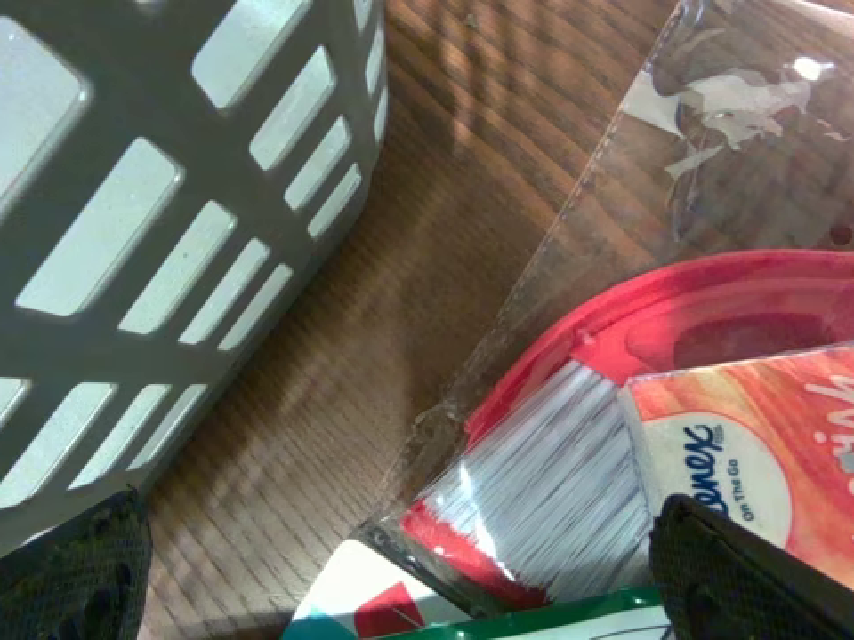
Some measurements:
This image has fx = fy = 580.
### Tell me whether the brush near 532,516 is left or right of the end effector.
Right.

### Relative to my gripper, is the orange pack near 810,441 on the left or the right?
Right.

### Give the along-axis distance from the fingertip plane to the orange pack near 810,441.
Around 33 millimetres.

